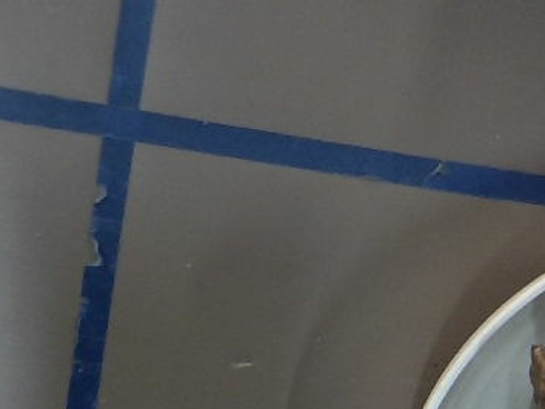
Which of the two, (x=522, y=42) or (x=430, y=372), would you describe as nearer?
(x=522, y=42)

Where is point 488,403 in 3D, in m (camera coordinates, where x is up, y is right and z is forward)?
(-0.068, 0.074, 0.241)

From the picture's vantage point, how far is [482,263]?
236 mm

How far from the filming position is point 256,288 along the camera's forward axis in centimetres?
23.2

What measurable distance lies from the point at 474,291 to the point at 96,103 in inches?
5.36

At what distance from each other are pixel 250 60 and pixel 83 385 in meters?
0.118

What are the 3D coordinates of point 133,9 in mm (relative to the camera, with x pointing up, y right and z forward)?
(56, -40, 211)

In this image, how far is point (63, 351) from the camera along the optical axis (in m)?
0.230

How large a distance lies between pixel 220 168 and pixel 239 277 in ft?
0.119

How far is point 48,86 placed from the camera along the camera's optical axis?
0.213m

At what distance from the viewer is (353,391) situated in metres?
0.242

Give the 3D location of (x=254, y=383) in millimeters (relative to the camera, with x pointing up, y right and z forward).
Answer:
(-61, -6, 238)

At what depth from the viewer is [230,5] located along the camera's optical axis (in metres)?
0.213

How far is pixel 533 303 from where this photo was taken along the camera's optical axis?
0.225m

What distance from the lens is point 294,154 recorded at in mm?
224

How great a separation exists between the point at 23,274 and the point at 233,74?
3.57 inches

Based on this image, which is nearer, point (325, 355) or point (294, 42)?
point (294, 42)

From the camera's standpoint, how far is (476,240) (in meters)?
0.234

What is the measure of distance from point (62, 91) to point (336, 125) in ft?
0.272

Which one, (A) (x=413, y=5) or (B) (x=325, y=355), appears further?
(B) (x=325, y=355)

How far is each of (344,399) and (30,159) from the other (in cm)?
12.9
